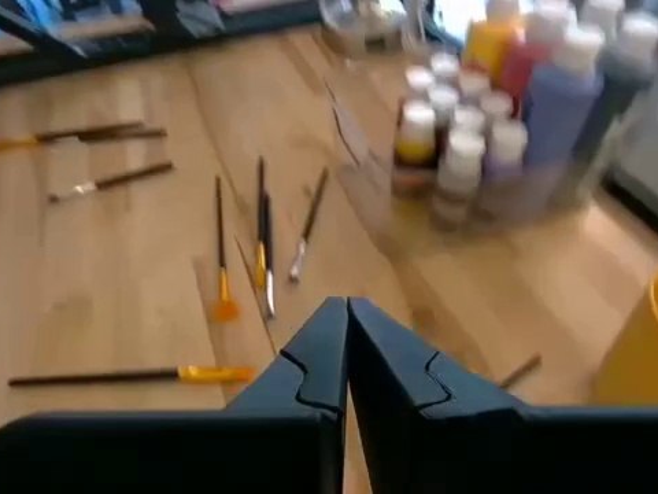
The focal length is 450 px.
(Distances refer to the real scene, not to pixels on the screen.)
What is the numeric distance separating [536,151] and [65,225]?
437 millimetres

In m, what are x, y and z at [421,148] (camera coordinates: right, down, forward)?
(0.078, -0.083, 0.382)

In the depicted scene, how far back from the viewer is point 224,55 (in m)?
0.661

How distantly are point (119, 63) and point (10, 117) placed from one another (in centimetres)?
17.3

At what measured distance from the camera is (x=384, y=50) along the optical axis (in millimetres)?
649

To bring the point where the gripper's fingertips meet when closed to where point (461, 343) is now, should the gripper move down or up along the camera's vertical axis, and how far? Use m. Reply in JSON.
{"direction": "down", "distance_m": 0.057}

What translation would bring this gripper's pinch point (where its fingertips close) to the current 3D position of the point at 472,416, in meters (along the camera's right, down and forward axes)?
(0.008, -0.001, -0.064)

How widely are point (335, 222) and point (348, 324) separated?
0.344m

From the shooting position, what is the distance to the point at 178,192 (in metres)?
0.462

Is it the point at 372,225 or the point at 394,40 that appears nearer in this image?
the point at 372,225

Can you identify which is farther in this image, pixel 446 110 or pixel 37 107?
pixel 37 107

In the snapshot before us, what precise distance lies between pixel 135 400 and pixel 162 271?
0.385 ft

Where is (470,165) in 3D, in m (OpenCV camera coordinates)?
(0.109, -0.063, 0.349)

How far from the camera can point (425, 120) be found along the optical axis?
36.8cm

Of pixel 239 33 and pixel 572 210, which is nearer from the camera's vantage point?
pixel 572 210

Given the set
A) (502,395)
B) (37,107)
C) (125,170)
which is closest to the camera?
(502,395)

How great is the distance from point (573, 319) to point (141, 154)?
46.5cm

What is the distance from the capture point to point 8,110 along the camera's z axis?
0.575 m

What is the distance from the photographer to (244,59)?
65.4cm

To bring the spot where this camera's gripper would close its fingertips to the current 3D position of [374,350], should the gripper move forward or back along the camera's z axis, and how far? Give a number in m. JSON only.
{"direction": "back", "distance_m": 0.032}

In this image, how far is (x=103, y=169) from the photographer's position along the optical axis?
1.608ft

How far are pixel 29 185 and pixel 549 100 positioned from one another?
51.2cm

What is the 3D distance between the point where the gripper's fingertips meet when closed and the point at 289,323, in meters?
0.258

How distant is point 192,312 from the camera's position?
0.366 m

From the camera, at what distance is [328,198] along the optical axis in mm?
455

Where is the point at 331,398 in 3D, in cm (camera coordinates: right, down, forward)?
(0.0, 2.1, 6.1)

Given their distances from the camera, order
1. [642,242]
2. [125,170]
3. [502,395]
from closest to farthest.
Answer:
[502,395]
[642,242]
[125,170]
